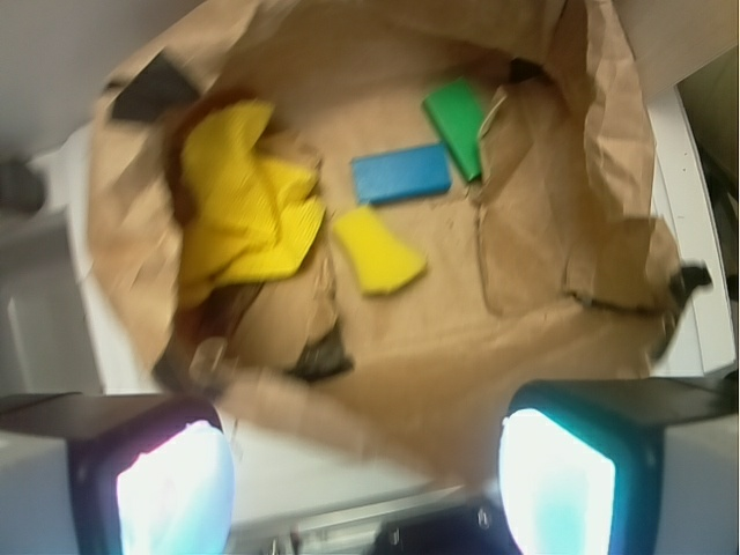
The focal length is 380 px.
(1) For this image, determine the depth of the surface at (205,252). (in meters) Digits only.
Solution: 0.223
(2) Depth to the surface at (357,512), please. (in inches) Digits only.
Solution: 9.9
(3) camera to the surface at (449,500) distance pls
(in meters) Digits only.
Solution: 0.247
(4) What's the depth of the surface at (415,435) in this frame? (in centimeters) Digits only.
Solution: 17.7
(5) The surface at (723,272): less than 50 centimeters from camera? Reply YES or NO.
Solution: YES
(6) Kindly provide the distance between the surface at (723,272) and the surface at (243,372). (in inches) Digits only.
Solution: 13.3
